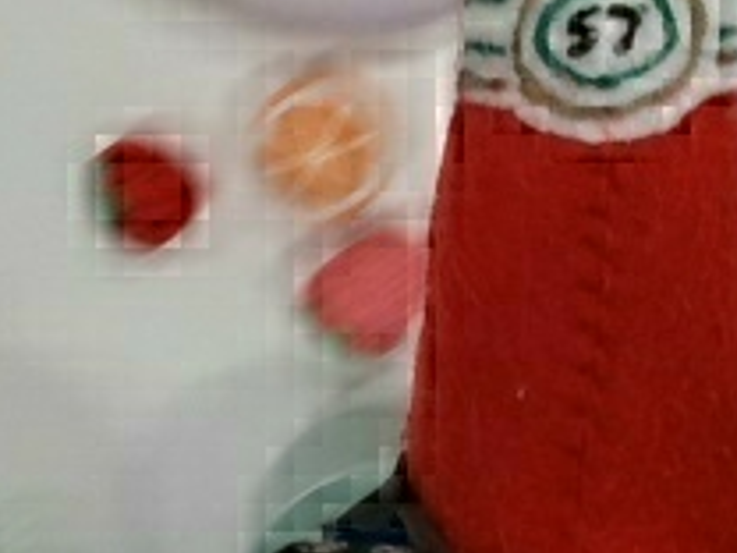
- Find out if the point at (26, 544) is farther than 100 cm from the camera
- nope
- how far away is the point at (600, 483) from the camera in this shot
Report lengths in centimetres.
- about 13.3 cm
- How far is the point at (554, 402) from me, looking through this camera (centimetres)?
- about 13.4 cm
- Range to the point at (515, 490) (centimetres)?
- about 13.4 cm
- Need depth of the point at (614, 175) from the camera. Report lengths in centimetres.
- about 13.5 cm
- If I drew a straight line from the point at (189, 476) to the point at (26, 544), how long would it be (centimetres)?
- about 6.9 cm
